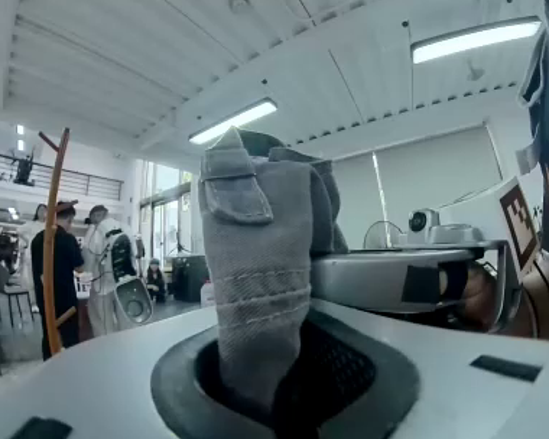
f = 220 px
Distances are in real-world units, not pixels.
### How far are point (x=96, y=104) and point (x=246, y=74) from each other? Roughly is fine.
1.9 m

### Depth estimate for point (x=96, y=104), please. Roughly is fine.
2.0 m

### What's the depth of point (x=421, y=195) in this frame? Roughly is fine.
3.0 m

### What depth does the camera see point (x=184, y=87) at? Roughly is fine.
2.0 m

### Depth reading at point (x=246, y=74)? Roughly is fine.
1.8 m

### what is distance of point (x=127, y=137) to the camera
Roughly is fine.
2.8 m

